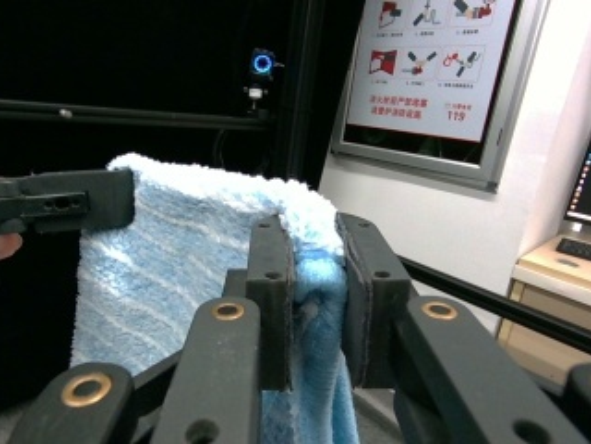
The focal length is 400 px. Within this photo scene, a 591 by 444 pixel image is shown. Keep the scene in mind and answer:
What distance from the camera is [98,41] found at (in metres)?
0.972

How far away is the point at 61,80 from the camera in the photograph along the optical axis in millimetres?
941

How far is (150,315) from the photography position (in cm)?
16.4

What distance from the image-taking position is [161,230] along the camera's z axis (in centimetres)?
16.3

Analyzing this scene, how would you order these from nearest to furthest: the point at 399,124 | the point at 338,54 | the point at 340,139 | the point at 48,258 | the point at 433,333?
the point at 433,333 → the point at 48,258 → the point at 338,54 → the point at 399,124 → the point at 340,139

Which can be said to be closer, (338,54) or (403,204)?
(338,54)

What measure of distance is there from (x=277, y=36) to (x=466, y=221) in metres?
0.862

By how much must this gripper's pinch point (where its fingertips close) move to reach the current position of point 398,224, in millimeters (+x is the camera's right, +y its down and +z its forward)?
(358, 2, 1328)

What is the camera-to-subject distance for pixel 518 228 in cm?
117.7

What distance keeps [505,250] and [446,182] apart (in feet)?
0.888

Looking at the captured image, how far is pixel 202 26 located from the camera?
1158mm

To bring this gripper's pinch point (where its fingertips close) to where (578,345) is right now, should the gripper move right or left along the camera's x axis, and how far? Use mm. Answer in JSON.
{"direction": "right", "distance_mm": 575}

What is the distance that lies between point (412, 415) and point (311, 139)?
54.12 inches

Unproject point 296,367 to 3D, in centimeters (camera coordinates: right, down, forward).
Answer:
(0.0, 3.2, 9.0)

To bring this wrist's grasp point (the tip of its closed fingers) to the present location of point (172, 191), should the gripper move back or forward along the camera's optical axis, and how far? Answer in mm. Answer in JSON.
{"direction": "forward", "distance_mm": 45}

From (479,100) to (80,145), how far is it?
1134 millimetres

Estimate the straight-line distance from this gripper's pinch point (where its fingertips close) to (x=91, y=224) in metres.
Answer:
0.105

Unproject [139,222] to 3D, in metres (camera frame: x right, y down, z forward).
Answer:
(-0.067, 0.000, 0.169)

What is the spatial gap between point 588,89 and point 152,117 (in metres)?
1.251

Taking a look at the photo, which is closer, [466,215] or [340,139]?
[466,215]

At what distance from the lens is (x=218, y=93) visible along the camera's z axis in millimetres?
1279

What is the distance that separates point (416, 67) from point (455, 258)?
626 millimetres

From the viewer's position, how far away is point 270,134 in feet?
4.684

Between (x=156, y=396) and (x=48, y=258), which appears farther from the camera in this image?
(x=48, y=258)

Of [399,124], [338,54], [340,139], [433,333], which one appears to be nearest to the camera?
[433,333]

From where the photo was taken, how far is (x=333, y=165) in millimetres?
1611

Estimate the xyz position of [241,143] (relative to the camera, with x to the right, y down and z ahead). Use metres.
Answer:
(-0.194, -0.278, 1.415)
